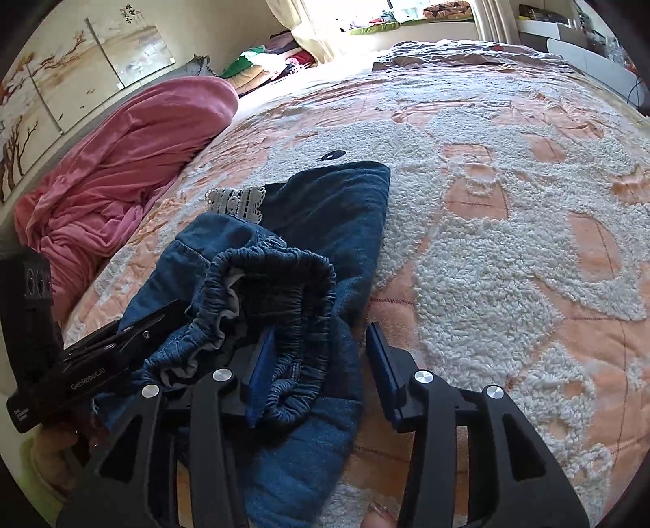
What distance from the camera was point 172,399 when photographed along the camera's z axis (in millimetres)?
65

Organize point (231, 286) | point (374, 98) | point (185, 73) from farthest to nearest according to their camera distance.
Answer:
1. point (185, 73)
2. point (374, 98)
3. point (231, 286)

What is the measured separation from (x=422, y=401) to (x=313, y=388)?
0.049m

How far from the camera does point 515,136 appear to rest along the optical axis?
16.9 centimetres

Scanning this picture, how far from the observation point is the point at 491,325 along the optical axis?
0.097 m

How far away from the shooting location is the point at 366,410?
0.096 m

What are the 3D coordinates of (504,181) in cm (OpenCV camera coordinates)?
(13.8, -6.5, 14.4)

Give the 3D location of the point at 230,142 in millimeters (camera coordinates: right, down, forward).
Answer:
(-239, -321, 553)

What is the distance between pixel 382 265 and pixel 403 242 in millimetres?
20

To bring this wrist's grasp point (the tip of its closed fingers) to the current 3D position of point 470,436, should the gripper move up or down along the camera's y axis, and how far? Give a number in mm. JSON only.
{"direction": "down", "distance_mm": 21}

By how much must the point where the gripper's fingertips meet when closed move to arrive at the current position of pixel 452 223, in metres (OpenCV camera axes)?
(0.081, -0.064, 0.012)

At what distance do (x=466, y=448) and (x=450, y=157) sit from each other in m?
0.210

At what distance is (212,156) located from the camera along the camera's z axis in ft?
1.795

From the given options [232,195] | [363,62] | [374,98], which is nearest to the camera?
[232,195]

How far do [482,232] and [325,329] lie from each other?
0.110 m

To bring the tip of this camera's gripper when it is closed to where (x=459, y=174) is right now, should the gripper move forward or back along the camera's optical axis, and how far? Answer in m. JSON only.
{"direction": "forward", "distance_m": 0.035}

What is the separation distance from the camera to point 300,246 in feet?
0.497

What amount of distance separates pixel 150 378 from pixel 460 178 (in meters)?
0.231

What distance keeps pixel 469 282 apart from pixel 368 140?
8.20 inches

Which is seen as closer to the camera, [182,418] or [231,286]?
[182,418]

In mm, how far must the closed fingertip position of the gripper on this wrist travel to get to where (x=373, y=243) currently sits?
55

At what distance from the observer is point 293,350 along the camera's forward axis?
0.341ft

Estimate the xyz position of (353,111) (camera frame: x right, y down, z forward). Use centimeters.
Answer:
(4.9, -25.2, 34.8)

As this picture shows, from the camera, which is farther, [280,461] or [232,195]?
[232,195]

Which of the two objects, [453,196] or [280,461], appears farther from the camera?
[453,196]

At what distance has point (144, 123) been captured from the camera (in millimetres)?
506

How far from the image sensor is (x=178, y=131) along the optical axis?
1.943ft
